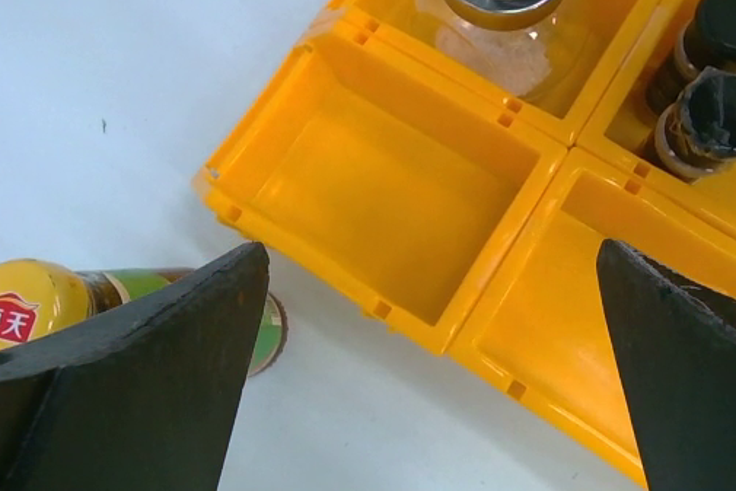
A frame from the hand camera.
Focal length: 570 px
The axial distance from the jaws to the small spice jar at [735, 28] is 5.8 in.
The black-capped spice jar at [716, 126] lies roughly 6.6 in from the fingertips.
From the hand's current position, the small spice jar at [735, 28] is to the right.
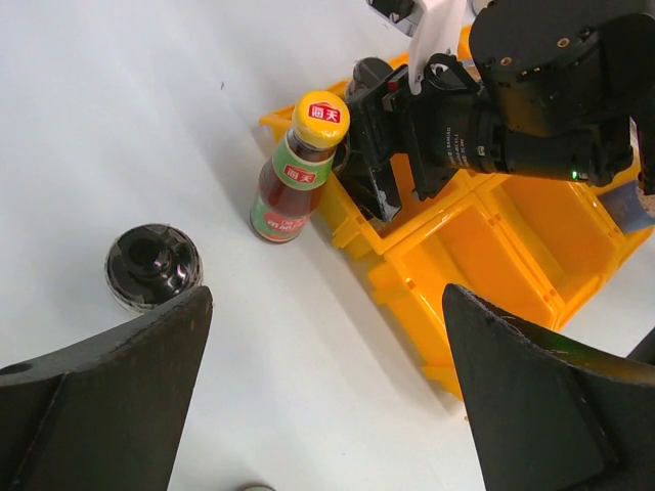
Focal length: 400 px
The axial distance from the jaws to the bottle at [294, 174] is 5.1 in.
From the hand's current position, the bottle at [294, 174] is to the left.
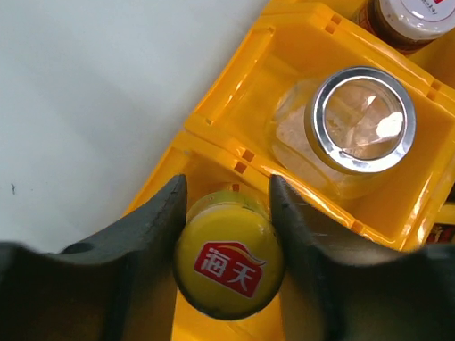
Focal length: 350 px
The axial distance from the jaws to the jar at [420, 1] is 5.6 in.
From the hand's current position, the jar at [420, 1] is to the right.
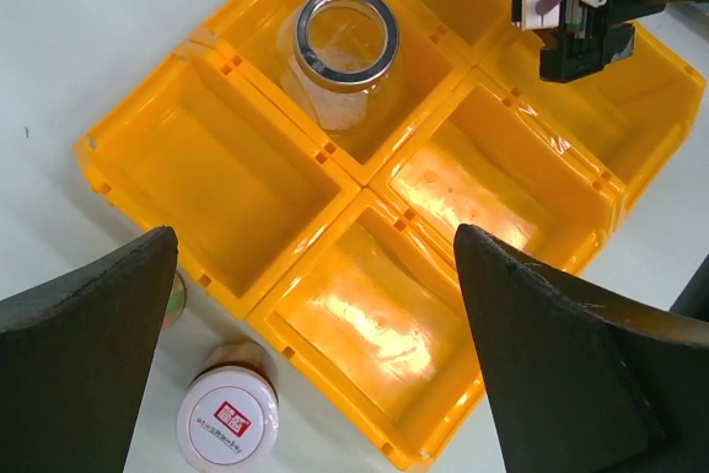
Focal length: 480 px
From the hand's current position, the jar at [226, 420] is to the left.
